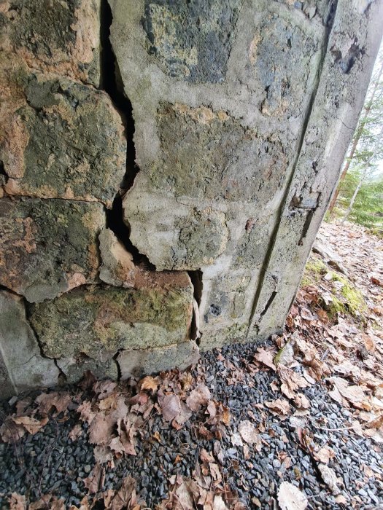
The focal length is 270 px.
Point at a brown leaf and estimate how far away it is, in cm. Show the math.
Pixel: (31, 423)
Opposite edges: (13, 420), (44, 425)
Size in pixels = √((44 - 13)² + (425 - 420)²) = 31 px
True size ≈ 10.0 cm
Depth = focal length · true size / size in pixels = 270 · 10.0 / 31 = 87.1 cm
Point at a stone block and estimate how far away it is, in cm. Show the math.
Pixel: (116, 318)
Opposite edges: (37, 332), (192, 303)
Size in pixels = √((192 - 37)² + (332 - 303)²) = 158 px
True size ≈ 53.2 cm
Depth = focal length · true size / size in pixels = 270 · 53.2 / 158 = 90.9 cm
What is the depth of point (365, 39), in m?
0.852
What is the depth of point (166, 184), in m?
0.816
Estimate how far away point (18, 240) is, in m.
0.754
